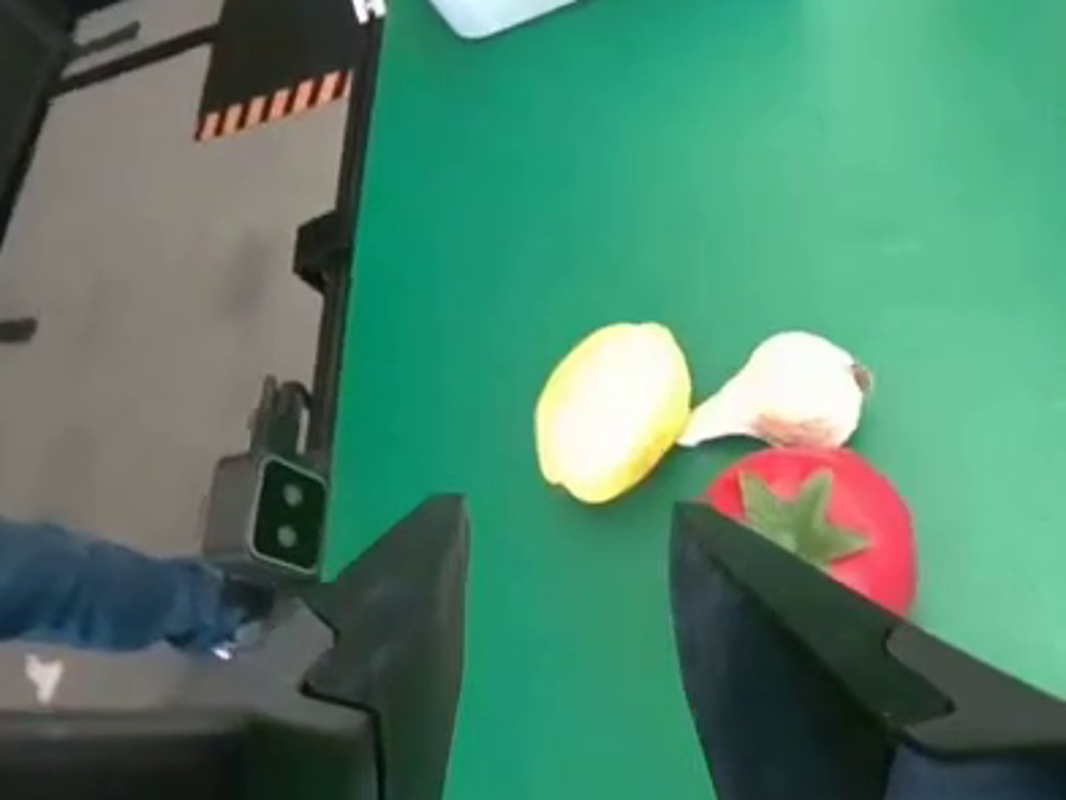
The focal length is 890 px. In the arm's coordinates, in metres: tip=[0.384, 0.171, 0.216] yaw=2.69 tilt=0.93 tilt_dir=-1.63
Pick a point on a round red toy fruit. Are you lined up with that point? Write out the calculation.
Round red toy fruit: pixel (855, 542)
Going straight down, the gripper lands at: (838, 716)
Gap right in the image ~ 0.019 m
Gap up in the image ~ 0.038 m
Image right, in the arm's axes = (cos(yaw), sin(yaw)) = (cos(2.69), sin(2.69)) = (-0.900, 0.436)
Image up, in the arm's axes = (-sin(yaw), cos(yaw)) = (-0.436, -0.900)
Move = gap right * image right + gap up * image up = 0.019 * (-0.900, 0.436) + 0.038 * (-0.436, -0.900) = (-0.034, -0.026) m
New position = tip + move = (0.384, 0.171) + (-0.034, -0.026) = (0.350, 0.145) m
Distance to move = sqrt((-0.034)**2 + (-0.026)**2) = 0.043 m
Lined up (within 0.02 m)? 0.043 >= 0.02, so no
